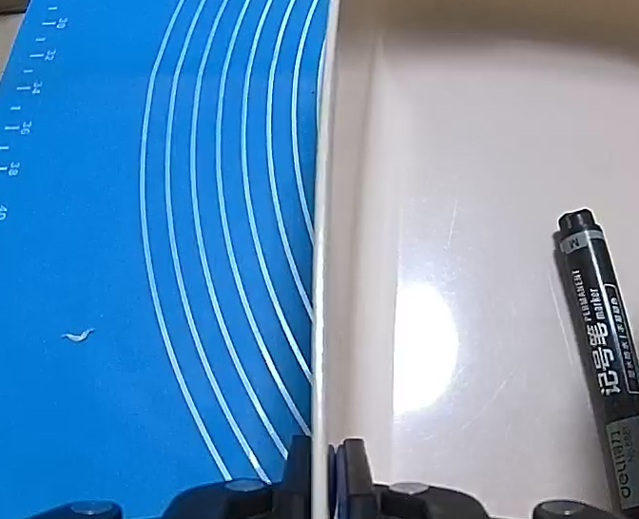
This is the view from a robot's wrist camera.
Not the pixel distance, the real one: how far is point (300, 518) from point (291, 305)?
About 14.2cm.
Which is closer to where the photo was taken from, point (505, 38) or point (547, 440)?
Point (547, 440).
point (593, 457) or point (90, 517) nearer to camera
Point (90, 517).
For this image, is the camera closer to point (300, 518) or not, when compared with point (291, 305)? (Y/N)
Y.
How far from the camera would you say point (489, 212) is?
About 25.8cm.
